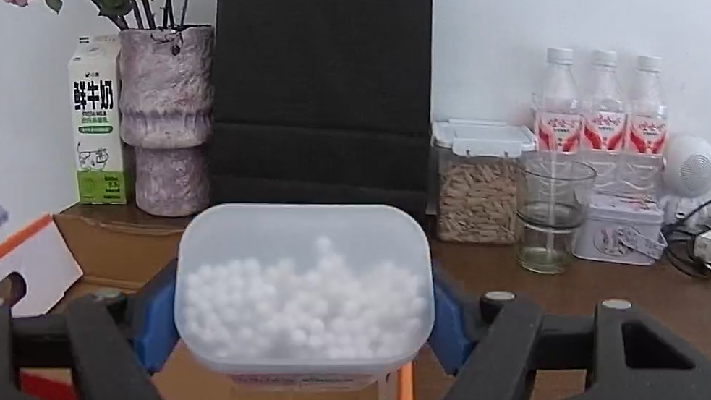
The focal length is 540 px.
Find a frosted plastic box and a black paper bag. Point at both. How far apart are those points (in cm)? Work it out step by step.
Frosted plastic box: pixel (293, 296), depth ≈ 11.0 cm
Black paper bag: pixel (321, 39), depth ≈ 58.7 cm
Offset across the image ≈ 14.7 cm
Depth offset = 58.7 - 11.0 = 47.7 cm
Distance = √(offset across the image² + depth offset²) = √(14.7² + 47.7²) = 49.9 cm
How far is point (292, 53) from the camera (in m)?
0.598
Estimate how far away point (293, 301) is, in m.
0.109
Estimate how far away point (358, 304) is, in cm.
11.0
